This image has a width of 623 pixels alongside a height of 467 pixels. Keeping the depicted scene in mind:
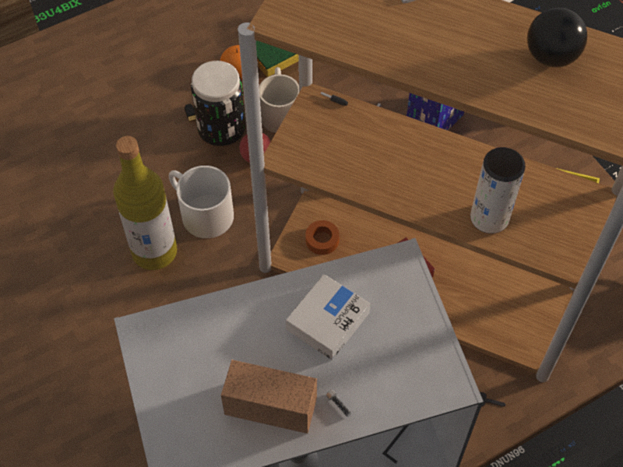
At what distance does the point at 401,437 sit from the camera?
1.57 meters

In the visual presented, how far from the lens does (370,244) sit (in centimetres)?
173.5

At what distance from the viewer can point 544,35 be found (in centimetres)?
115.5

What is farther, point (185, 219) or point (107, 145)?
point (107, 145)

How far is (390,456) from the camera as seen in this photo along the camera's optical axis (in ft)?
5.09

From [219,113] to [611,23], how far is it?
1.71m

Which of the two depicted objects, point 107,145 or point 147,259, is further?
point 107,145

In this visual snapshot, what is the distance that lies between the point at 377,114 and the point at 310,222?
29.9 centimetres

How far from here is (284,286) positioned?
138.1 cm

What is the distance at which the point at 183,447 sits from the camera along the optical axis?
1.27m

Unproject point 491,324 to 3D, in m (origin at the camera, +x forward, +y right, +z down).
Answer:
(1.659, 0.285, 0.145)

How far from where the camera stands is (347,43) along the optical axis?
122.2cm

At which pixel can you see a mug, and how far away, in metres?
[279,96], 1.890 metres

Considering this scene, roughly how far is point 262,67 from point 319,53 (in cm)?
72.7

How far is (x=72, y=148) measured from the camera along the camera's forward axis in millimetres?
1855

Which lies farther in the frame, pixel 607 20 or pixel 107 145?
pixel 607 20

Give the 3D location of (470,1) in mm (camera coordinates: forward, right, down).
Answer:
(1255, 191, -278)

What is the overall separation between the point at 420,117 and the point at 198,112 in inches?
15.32
